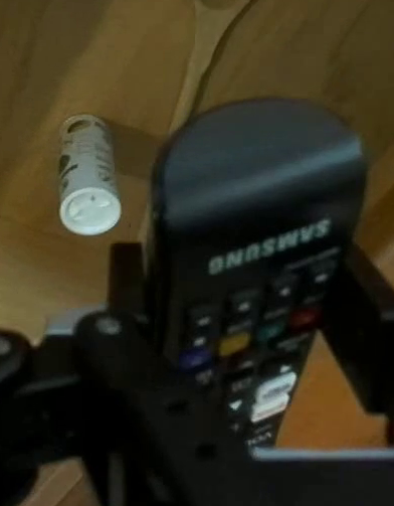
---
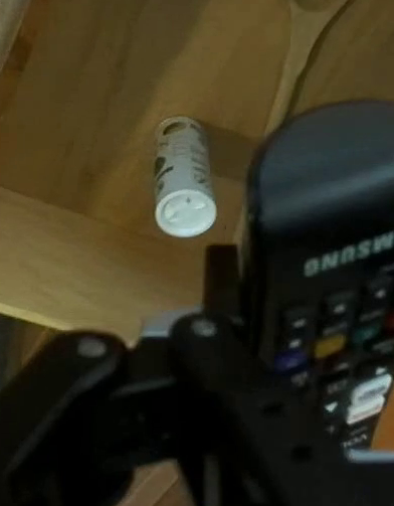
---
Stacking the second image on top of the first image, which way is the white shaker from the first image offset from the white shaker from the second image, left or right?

left

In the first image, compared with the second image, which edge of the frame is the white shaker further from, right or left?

right

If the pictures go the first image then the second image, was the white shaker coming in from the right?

no

